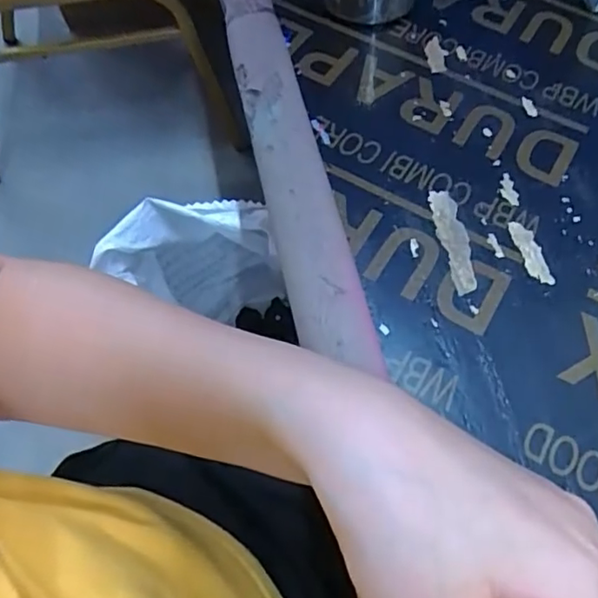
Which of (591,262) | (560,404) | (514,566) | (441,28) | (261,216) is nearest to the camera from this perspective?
(514,566)

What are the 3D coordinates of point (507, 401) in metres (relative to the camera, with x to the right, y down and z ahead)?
(0.089, 0.043, 0.231)

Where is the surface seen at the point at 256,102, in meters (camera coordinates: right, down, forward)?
(-0.022, -0.108, 0.311)

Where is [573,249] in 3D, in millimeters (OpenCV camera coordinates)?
(135, -25, 262)

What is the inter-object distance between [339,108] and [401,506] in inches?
8.93

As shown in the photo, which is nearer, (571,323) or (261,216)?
(571,323)

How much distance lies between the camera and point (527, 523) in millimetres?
151

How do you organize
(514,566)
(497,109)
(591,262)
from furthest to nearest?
(497,109), (591,262), (514,566)

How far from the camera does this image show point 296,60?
331 millimetres

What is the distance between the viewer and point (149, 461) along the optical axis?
1.285ft

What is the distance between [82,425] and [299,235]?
13.7 centimetres

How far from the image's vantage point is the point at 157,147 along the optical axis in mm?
1397

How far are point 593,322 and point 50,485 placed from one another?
11.70 inches

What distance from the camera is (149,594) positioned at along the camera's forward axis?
28.0 centimetres

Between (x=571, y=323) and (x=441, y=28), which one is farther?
(x=441, y=28)

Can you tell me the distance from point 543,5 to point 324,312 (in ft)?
0.847

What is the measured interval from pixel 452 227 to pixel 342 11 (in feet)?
0.553

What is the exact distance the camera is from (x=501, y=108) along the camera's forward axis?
1.003 ft

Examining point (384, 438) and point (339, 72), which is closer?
point (384, 438)

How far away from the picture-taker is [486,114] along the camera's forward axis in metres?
0.302

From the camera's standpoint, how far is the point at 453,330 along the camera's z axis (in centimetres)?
24.8

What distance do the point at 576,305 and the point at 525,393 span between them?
0.052 m

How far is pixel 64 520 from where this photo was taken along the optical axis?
0.308m
